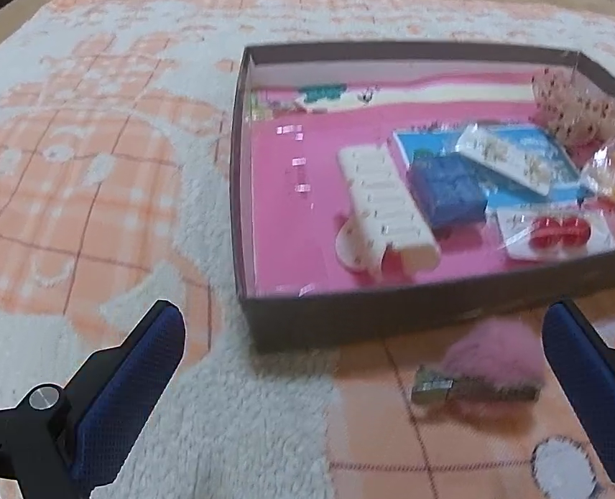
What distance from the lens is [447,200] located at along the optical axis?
0.206 meters

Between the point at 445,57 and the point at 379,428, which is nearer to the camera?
the point at 379,428

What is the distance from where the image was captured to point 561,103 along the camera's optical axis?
262 mm

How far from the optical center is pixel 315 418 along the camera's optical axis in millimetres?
158

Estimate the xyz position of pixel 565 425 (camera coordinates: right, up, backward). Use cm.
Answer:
(9.9, -7.5, -14.6)

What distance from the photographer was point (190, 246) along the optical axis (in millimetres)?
220

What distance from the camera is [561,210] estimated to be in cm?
23.2

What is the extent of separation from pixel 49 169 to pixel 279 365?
0.685 ft

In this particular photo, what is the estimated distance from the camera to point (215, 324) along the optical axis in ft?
0.620

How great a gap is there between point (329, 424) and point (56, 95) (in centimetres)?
34.5

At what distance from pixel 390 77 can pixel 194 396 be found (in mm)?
278

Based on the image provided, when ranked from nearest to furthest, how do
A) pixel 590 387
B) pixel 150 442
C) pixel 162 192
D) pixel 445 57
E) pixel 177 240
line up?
pixel 590 387
pixel 150 442
pixel 177 240
pixel 162 192
pixel 445 57

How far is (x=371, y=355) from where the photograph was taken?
17.9 centimetres

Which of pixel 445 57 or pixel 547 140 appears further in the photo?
pixel 445 57

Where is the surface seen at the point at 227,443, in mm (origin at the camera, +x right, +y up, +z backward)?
(-31, -72, -151)

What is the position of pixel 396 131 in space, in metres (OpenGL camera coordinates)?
(0.060, 0.079, -0.285)

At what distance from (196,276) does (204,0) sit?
1.455ft

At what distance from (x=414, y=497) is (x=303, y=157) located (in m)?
0.200

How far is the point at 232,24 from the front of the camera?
0.426m

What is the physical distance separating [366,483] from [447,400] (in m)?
0.045

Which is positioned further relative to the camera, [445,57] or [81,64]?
[81,64]

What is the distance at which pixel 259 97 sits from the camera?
0.317 m

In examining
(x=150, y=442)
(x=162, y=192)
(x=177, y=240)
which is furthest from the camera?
(x=162, y=192)
